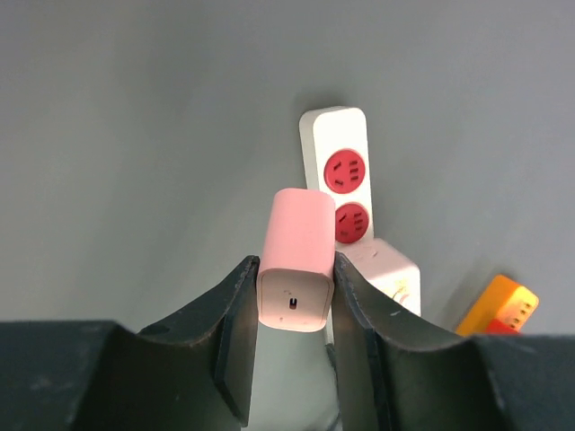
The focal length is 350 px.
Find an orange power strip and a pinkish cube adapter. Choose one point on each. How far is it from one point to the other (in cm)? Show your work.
Orange power strip: pixel (506, 301), depth ≈ 39.4 cm
Pinkish cube adapter: pixel (296, 267), depth ≈ 12.1 cm
Gap in the image plane ≈ 25.4 cm
Depth gap = 39.4 − 12.1 = 27.3 cm
Total distance = √(gap in the image plane² + depth gap²) = √(25.4² + 27.3²) = 37.3 cm
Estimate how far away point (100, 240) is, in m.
0.262
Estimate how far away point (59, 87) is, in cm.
22.6
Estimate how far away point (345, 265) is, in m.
0.125
